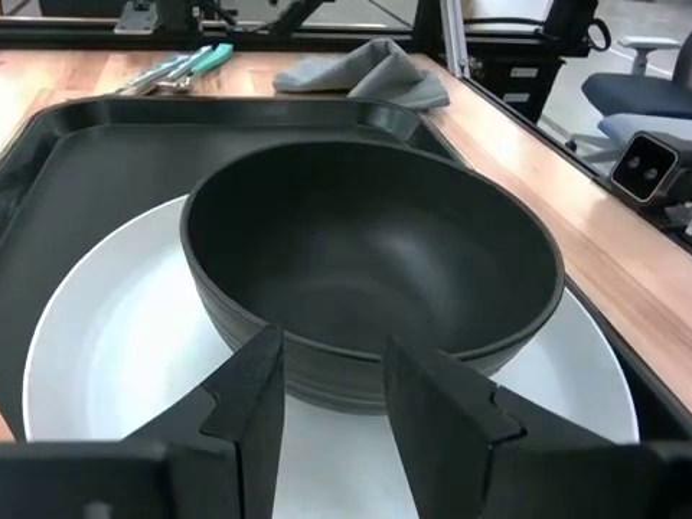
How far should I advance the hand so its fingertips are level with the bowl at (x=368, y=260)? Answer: The bowl at (x=368, y=260) is 14.1 cm ahead.
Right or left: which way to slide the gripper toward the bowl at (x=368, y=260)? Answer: Right, no doubt.
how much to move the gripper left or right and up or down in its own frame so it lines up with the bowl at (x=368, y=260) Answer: Shift 3.0 cm right and 2.9 cm down.
